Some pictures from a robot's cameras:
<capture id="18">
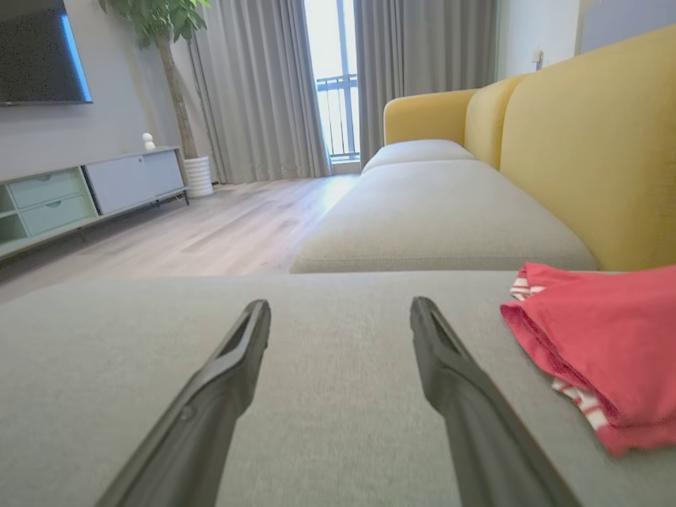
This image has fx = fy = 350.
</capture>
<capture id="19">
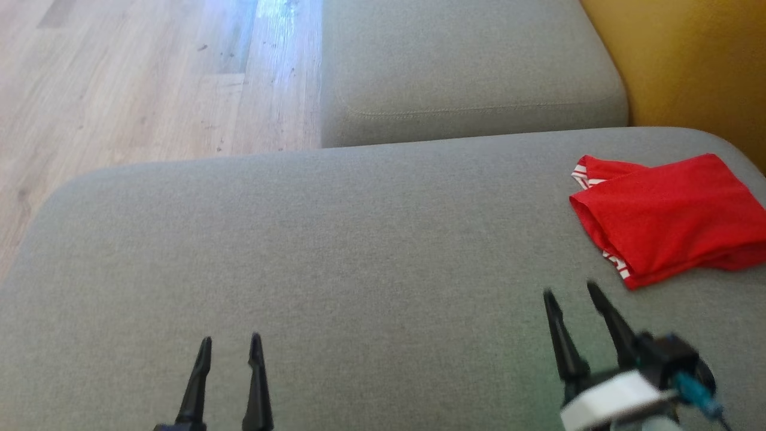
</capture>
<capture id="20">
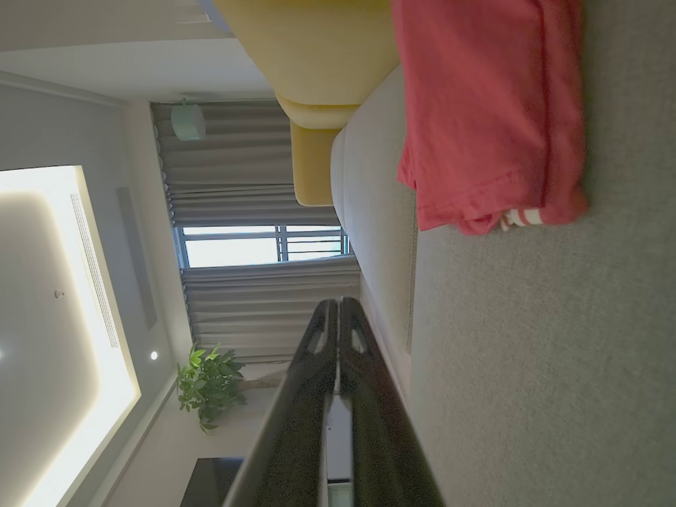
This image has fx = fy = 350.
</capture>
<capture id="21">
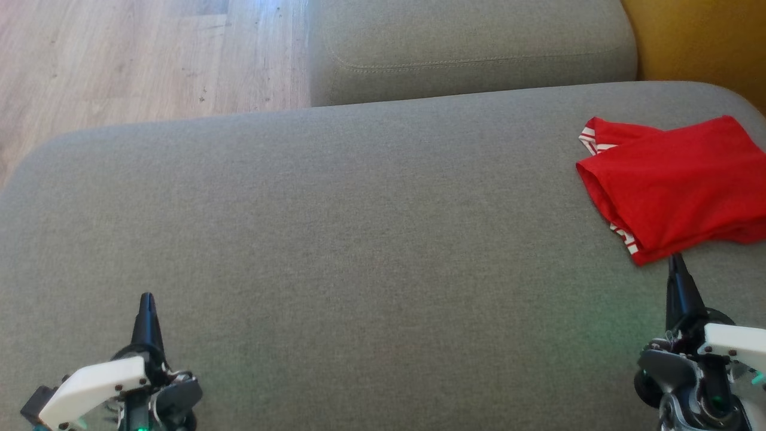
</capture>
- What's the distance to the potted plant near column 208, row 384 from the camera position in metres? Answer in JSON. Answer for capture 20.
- {"value_m": 3.32}
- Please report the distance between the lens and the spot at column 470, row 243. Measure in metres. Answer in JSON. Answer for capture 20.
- {"value_m": 0.25}
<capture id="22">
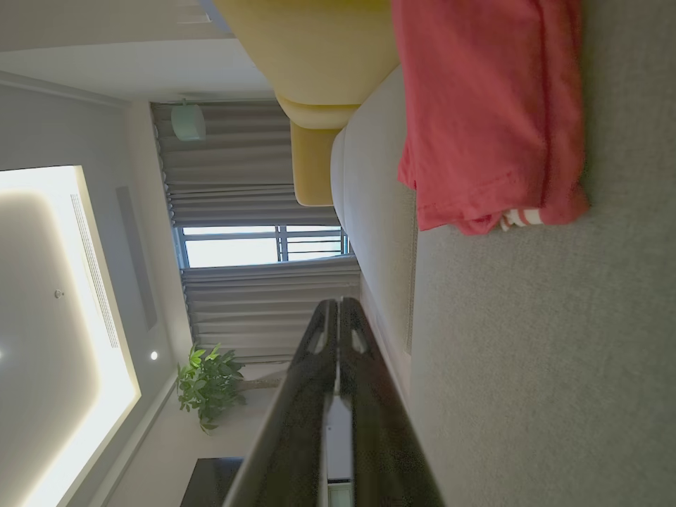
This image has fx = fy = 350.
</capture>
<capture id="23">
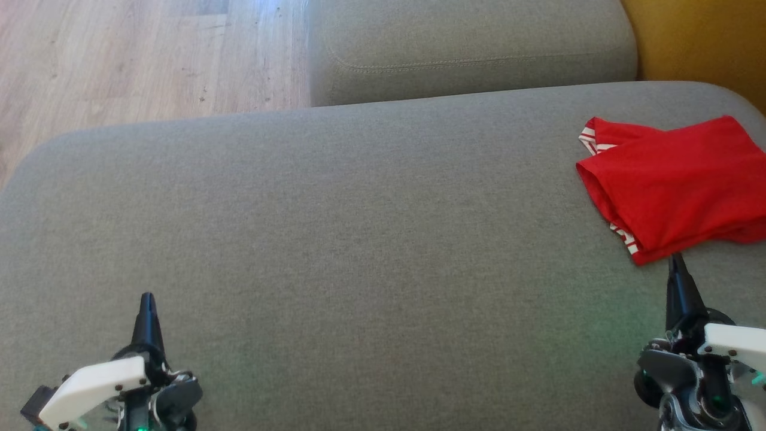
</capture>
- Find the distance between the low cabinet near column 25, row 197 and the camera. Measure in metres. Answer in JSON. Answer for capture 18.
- {"value_m": 1.81}
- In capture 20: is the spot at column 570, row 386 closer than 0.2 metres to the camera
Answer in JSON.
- {"value": true}
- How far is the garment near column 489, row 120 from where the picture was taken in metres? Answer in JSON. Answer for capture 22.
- {"value_m": 0.17}
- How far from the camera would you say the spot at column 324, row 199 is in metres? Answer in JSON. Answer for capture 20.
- {"value_m": 2.87}
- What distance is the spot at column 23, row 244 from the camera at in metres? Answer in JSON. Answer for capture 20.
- {"value_m": 2.04}
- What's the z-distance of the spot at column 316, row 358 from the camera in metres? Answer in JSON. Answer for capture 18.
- {"value_m": 0.29}
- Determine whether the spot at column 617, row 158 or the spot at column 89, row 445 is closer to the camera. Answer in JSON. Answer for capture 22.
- {"value": "spot at column 617, row 158"}
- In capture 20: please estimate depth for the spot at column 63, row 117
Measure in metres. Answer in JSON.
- {"value_m": 2.56}
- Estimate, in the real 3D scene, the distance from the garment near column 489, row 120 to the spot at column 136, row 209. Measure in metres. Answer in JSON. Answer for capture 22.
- {"value_m": 3.97}
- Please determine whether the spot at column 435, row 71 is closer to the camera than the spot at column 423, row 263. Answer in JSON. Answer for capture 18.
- {"value": false}
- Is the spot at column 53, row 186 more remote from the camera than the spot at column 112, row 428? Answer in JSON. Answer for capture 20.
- {"value": false}
